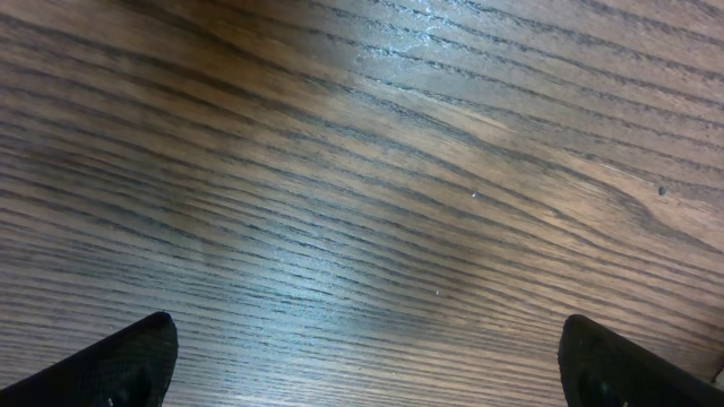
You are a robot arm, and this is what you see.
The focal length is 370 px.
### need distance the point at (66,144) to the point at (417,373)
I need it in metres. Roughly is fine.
About 0.14 metres.

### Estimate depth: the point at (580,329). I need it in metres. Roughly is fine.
About 0.08 metres.

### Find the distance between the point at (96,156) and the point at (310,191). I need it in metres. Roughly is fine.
About 0.06 metres.

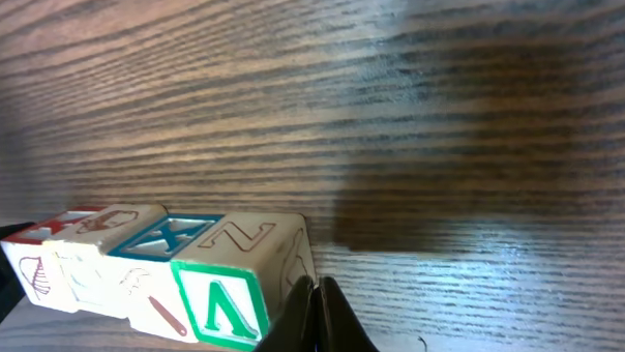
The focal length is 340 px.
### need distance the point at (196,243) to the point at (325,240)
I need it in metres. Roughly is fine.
About 0.04 metres.

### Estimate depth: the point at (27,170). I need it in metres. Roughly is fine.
About 0.16 metres.

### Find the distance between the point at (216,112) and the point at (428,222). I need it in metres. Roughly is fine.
About 0.07 metres.

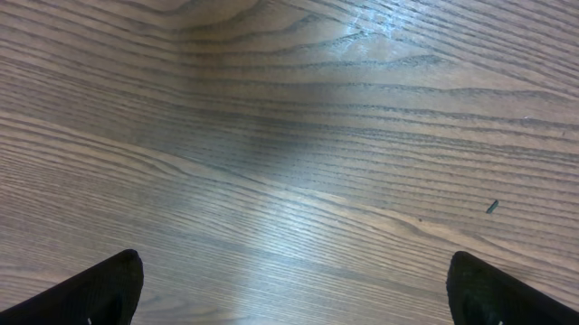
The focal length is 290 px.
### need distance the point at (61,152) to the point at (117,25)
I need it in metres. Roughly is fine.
About 0.11 metres.

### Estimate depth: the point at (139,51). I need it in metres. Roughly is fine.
About 0.19 metres.

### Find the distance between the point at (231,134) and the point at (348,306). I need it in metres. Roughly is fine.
About 0.21 metres.

